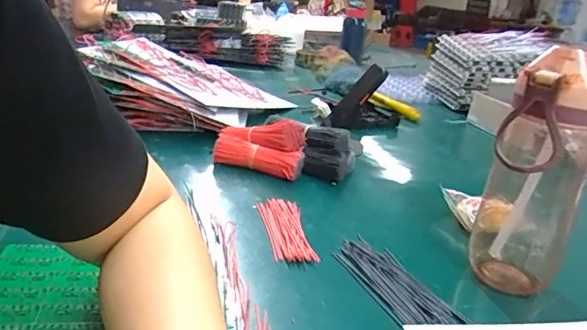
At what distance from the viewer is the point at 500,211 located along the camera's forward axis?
54.2cm

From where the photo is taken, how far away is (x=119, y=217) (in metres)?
0.280

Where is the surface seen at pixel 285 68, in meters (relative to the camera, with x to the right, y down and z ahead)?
(-0.026, -0.295, 1.408)

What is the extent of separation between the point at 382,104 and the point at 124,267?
0.811 m

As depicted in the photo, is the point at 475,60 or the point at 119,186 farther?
the point at 475,60

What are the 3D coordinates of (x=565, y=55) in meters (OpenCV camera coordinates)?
(0.218, -0.089, 0.388)

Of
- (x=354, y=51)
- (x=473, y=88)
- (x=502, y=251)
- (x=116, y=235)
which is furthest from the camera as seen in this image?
(x=354, y=51)

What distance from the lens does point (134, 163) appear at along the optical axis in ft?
0.940

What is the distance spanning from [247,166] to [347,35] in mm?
1053

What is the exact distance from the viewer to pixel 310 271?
0.434m

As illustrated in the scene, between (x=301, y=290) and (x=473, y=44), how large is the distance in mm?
908

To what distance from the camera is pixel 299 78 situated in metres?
1.391

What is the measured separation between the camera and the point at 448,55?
3.729 ft

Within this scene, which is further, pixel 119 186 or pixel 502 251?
pixel 502 251

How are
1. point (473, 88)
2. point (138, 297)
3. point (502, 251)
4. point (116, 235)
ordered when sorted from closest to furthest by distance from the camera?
1. point (138, 297)
2. point (116, 235)
3. point (502, 251)
4. point (473, 88)

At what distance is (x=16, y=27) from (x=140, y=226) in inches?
5.23

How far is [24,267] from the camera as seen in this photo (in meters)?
0.363

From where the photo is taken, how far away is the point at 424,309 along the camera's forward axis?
0.394 meters

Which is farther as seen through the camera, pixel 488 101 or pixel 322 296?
pixel 488 101

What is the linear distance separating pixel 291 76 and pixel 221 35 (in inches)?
9.55

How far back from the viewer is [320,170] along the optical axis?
2.067 ft

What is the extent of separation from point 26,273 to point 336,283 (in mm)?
258

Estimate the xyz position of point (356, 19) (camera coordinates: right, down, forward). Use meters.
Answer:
(0.208, -0.485, 1.549)
